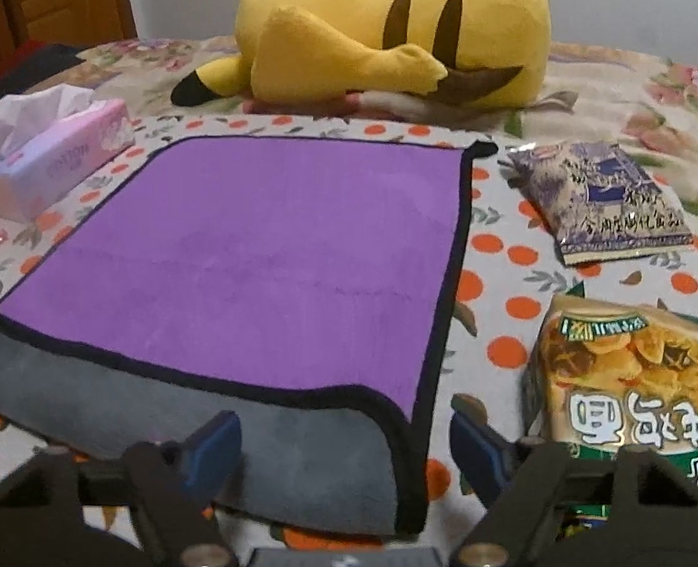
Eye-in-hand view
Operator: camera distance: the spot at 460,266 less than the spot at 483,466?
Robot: No
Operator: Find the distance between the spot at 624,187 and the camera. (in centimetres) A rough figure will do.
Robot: 29
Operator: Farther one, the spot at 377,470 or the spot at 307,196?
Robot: spot at 307,196
